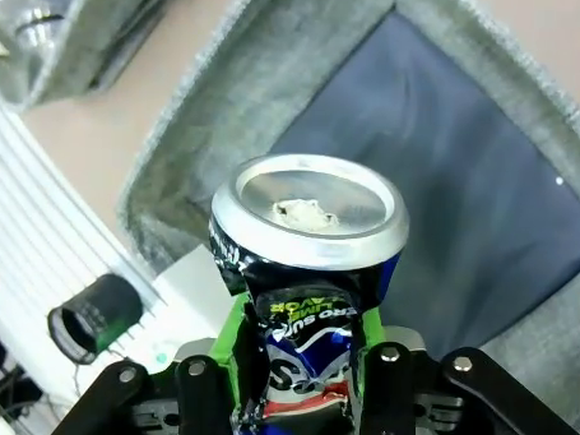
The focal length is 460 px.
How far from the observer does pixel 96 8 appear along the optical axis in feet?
0.749

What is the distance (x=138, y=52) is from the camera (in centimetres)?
31.1

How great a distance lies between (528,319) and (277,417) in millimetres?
217

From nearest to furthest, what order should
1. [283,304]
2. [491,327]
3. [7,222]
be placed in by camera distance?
1. [283,304]
2. [491,327]
3. [7,222]

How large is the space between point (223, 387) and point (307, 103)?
20.5 centimetres

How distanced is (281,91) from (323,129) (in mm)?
36

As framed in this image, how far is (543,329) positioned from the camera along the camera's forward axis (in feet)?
0.859

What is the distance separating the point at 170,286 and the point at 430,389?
17.9 centimetres

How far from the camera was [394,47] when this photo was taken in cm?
25.1

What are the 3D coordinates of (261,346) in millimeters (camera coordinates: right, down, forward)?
(-8, 37, 131)

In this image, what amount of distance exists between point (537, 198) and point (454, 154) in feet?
0.190

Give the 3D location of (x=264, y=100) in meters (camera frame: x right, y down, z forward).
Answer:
(-0.015, -0.068, 0.262)

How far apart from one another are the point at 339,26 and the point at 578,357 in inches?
9.50

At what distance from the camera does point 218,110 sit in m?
0.255

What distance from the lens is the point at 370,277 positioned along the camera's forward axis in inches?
5.13

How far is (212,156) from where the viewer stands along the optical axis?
0.289m

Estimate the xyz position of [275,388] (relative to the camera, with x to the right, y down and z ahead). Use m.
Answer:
(-0.004, 0.050, 0.131)

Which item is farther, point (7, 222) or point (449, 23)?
point (7, 222)

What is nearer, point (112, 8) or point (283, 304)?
point (283, 304)

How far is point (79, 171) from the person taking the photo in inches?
14.20

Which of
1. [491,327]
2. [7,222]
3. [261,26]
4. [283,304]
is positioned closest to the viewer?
[283,304]

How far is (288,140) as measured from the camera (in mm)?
285
